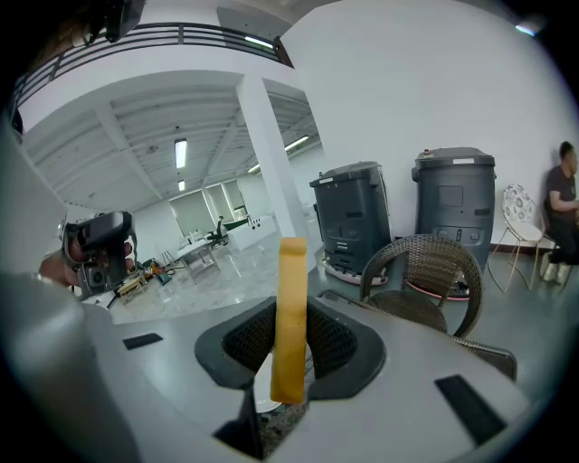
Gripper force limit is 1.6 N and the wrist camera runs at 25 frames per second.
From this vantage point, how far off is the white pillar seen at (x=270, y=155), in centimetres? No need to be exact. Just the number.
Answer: 117
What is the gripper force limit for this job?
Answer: The gripper force limit is 1.6 N.
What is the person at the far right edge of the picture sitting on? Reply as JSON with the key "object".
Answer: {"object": "chair"}
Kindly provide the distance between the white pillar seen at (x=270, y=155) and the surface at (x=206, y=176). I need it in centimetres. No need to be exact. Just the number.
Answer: 425
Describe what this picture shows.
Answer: A wide-angle view from a gripper holding a yellowish block above a pale table, in a large white room with furniture, big dark containers and a seated person.
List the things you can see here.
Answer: In view are a yellowish block, black gripper fingers, a pale table, a woven chair, two large dark containers, a white pillar, ceiling lights, a railing and a seated person.
